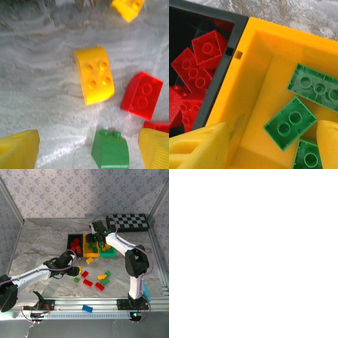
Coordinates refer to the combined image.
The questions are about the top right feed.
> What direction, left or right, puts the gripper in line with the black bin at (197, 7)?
left
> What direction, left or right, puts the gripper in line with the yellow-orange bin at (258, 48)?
left
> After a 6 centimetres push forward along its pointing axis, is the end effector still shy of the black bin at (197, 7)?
yes
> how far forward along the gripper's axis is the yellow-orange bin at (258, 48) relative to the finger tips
8.1 centimetres
